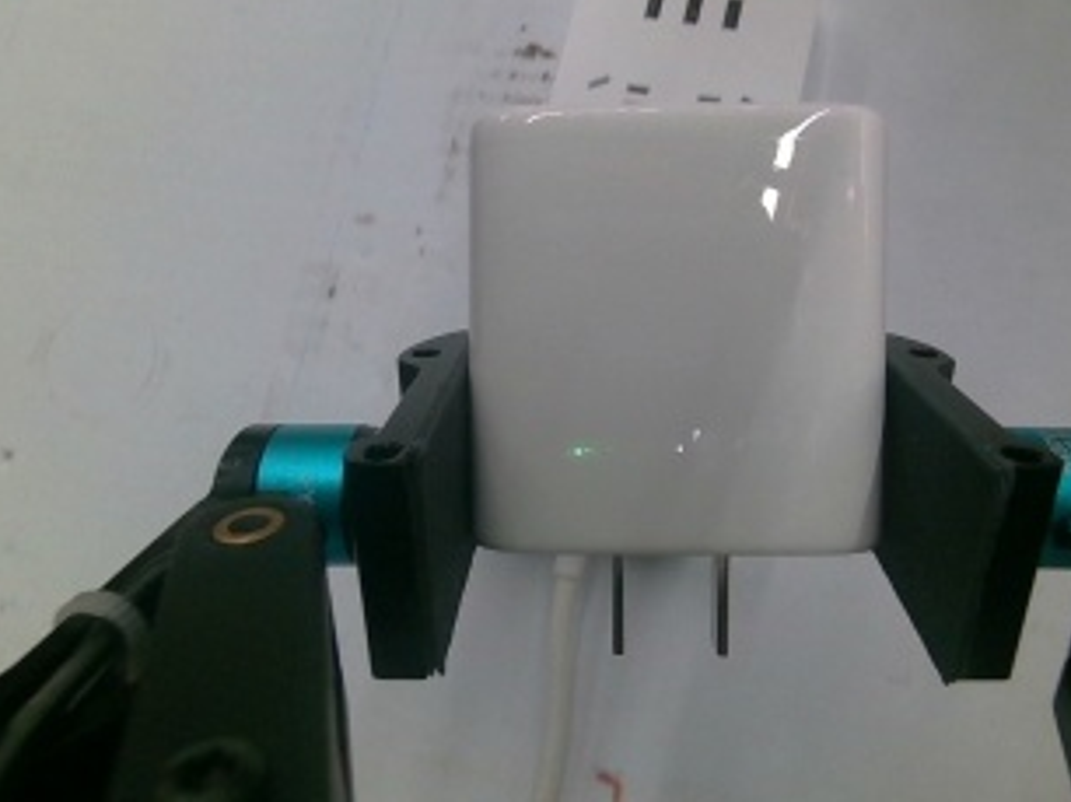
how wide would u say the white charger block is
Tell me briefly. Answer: I'd estimate 4.8 cm.
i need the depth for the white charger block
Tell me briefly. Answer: It's roughly 8.8 cm from the lens.
